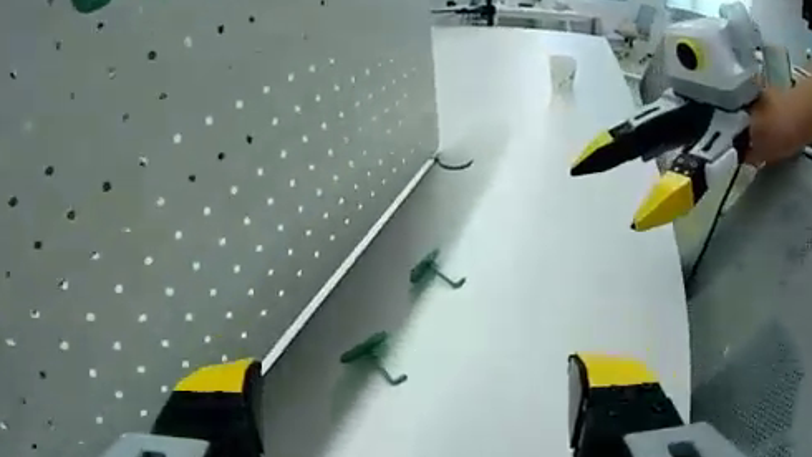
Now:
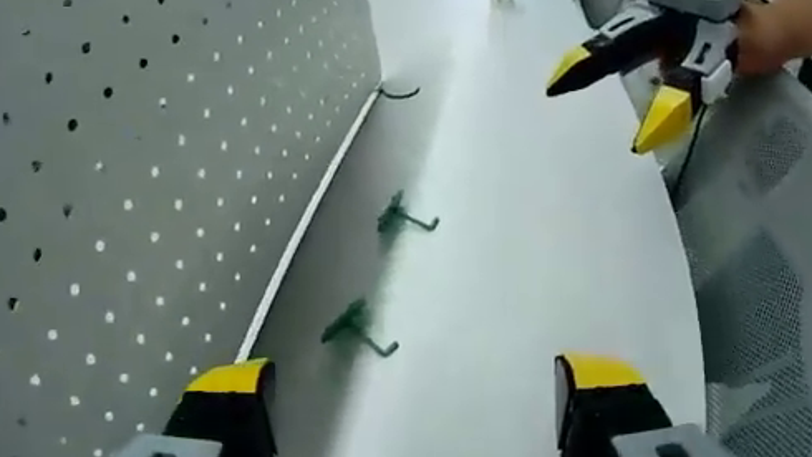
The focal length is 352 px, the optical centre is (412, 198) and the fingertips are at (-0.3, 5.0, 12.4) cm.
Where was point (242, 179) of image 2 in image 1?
[302, 214]
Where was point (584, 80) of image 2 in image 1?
[608, 163]
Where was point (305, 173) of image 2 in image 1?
[356, 220]
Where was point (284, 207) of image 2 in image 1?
[332, 246]
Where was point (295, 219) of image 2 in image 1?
[338, 260]
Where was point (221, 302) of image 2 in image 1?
[243, 331]
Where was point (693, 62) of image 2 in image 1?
[701, 149]
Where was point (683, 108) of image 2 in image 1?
[684, 191]
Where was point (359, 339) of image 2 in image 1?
[374, 366]
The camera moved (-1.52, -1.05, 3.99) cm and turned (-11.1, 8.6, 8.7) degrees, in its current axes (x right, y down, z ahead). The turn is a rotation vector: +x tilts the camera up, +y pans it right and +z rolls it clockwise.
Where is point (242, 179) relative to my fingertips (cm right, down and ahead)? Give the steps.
Same point in image 1: (302, 214)
Lens distortion: too large to triangulate
Estimated depth ≈ 22.4 cm
Right of the camera ≈ -11.8 cm
Down from the camera ≈ -1.3 cm
Offset = (right, down, depth) − fingertips = (-11.8, -1.3, 22.4) − (-0.3, 5.0, 12.4) = (-11.5, -6.3, 10.0) cm
Is that point where the fingertips would close? no
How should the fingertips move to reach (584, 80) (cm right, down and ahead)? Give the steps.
Same point in image 1: (608, 163)
Lens distortion: significant, but it mostly cancels in the depth
Corrected for the turn = (608, 163) rotated by (11.1, -8.6, -8.7) degrees = (539, 72)
Disparity in x = 539 − 584 = -45 px
Pixels from centre = 539 − 412 = 127 px
Depth = (focal length × move right − pixels from centre × move ahead) / disparity = (352 × (-1.52) − 127 × 3.99) / (-45) = (-535.04 − 506.73) / (-45) = -1041.77 / (-45) = 23.2 cm
Right of the camera ≈ 13.0 cm
Down from the camera ≈ -8.9 cm
Offset = (right, down, depth) − fingertips = (13.0, -8.9, 23.2) − (-0.3, 5.0, 12.4) = (13.3, -13.9, 10.8) cm
Is that point where the fingertips would close? no
